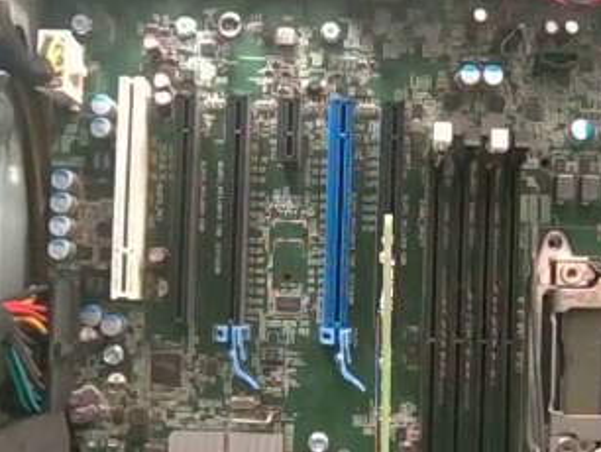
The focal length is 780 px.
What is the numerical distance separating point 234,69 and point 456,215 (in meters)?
0.107

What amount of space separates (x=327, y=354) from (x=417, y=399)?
41mm

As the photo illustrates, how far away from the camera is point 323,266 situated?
31.1cm

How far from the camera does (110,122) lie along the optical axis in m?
0.312

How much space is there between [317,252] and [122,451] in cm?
11.1

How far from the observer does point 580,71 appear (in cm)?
31.6

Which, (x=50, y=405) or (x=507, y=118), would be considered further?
(x=507, y=118)

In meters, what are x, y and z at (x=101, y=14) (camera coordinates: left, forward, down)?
(0.080, 0.322, -0.085)

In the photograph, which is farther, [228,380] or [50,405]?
[228,380]

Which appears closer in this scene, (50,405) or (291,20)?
(50,405)

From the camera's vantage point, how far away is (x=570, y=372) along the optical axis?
302 millimetres

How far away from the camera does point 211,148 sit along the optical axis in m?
0.316

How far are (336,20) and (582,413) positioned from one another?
0.187 m

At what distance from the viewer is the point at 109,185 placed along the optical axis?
0.315 metres

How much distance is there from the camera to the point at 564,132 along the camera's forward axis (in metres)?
0.313

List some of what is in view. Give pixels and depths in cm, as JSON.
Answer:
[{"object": "motherboard", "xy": [287, 248], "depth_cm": 31.2}]

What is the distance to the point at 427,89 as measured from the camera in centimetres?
31.7

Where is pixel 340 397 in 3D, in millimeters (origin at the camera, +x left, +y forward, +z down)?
(-16, 306, 69)
